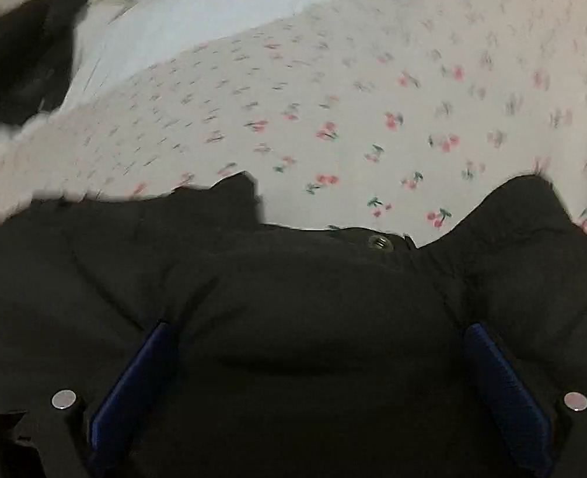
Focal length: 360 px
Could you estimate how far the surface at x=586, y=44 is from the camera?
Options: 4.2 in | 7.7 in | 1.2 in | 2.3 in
7.7 in
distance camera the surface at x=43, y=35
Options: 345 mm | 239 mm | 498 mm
498 mm
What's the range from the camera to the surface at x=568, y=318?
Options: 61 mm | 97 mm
97 mm
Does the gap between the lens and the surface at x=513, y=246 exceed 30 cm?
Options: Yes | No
No
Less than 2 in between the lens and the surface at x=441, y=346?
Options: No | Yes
No
